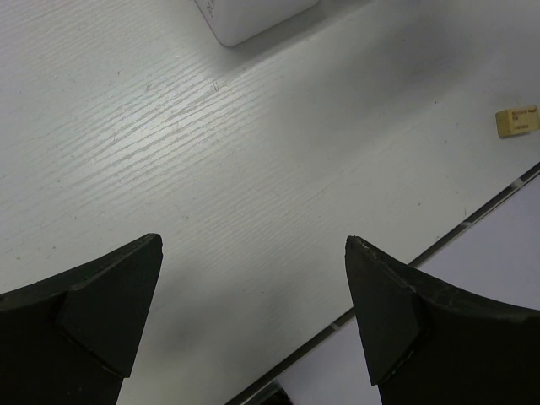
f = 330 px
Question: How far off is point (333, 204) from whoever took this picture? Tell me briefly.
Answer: Roughly 0.264 m.

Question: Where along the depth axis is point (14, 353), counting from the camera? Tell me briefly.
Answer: That's 0.064 m.

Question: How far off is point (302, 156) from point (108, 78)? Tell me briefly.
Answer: Looks like 0.150 m.

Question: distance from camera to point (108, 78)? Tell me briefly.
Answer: Depth: 0.229 m.

